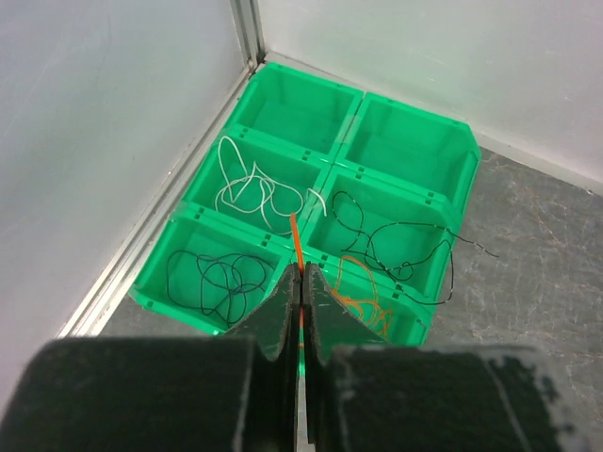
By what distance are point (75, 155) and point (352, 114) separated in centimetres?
33.5

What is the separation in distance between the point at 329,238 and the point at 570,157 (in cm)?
37.4

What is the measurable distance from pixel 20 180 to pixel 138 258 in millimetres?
194

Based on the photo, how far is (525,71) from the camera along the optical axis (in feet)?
1.494

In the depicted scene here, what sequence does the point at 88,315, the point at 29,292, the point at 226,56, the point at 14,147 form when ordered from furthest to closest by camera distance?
the point at 226,56
the point at 88,315
the point at 29,292
the point at 14,147

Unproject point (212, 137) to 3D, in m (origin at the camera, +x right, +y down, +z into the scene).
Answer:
(-0.154, -0.144, 0.598)

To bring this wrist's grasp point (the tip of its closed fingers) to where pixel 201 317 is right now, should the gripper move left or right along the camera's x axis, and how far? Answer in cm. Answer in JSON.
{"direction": "left", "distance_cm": 11.9}

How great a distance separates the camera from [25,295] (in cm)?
43.0

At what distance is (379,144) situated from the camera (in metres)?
0.558

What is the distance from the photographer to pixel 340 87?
50.6cm

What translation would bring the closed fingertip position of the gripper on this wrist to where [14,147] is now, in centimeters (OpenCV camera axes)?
(-27.3, -9.4, 19.5)

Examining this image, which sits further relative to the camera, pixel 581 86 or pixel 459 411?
pixel 581 86

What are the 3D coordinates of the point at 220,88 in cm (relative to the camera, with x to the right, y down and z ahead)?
(-14.6, -23.1, 61.3)

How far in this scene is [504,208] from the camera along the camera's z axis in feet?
1.715

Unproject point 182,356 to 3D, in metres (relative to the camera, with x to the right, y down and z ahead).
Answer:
(-0.012, 0.013, 0.036)

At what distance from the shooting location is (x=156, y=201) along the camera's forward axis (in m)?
0.561

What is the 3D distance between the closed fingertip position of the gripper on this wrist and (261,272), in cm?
34.8

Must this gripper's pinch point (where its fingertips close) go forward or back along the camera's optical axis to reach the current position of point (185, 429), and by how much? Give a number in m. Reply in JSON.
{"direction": "back", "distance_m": 0.113}

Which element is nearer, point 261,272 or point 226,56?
point 261,272

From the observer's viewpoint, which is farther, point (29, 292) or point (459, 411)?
point (29, 292)

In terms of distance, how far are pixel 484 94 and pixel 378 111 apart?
15.3 centimetres

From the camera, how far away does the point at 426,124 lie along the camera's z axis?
1.629 feet

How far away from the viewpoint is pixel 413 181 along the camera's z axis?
0.536m

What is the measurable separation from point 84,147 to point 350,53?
0.395 metres

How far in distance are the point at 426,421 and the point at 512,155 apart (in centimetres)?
61.4

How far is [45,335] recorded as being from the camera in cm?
48.7

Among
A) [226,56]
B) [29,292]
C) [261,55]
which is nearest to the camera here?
[29,292]
